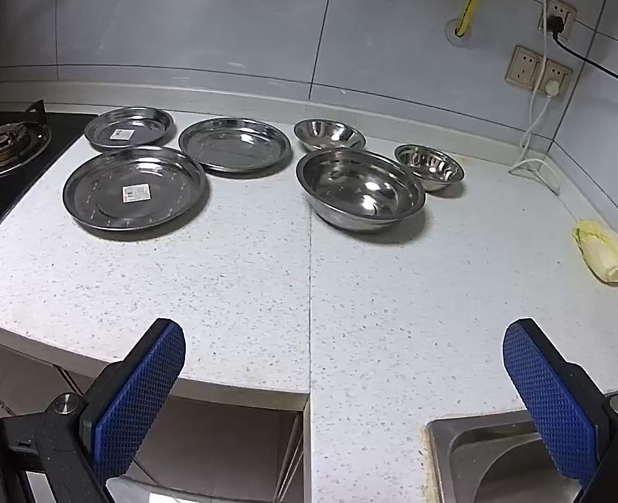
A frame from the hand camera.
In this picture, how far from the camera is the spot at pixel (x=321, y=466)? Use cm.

approximately 26.1 centimetres

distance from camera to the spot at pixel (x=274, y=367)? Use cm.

approximately 32.3 centimetres

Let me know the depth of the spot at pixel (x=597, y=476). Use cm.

approximately 4.7 centimetres

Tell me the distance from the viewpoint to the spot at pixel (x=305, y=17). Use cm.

approximately 57.4 centimetres

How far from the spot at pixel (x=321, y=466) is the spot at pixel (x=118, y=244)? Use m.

approximately 0.318 metres

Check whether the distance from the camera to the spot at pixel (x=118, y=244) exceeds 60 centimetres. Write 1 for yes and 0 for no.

0

